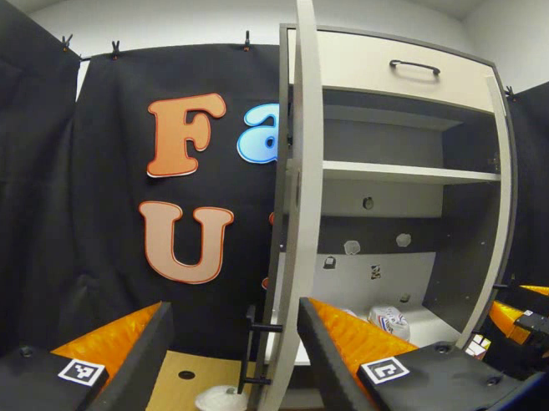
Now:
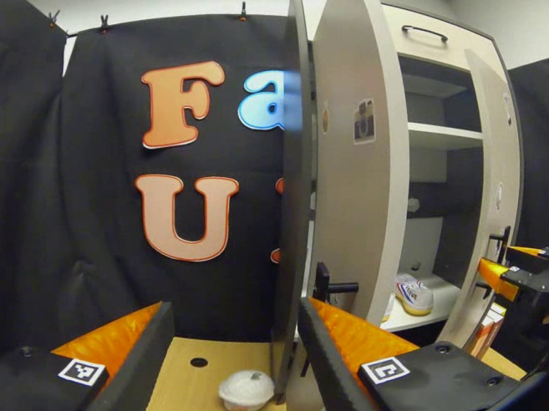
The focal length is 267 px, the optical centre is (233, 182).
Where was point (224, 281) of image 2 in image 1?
[215, 303]
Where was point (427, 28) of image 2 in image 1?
[417, 62]
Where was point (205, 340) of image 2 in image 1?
[194, 355]
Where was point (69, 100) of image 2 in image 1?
[81, 126]
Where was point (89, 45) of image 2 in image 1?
[101, 71]
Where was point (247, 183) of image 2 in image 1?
[242, 214]
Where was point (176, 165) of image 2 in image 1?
[177, 194]
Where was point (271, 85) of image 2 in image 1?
[270, 119]
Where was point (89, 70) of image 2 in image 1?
[100, 97]
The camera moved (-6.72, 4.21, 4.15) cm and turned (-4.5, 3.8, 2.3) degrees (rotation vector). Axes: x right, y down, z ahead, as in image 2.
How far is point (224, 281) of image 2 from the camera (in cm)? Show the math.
In image 1: (215, 303)
Lens distortion: too large to triangulate
Estimated depth ≈ 85.7 cm
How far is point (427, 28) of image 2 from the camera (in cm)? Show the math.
In image 1: (417, 62)
Lens distortion: too large to triangulate
Estimated depth ≈ 36.8 cm
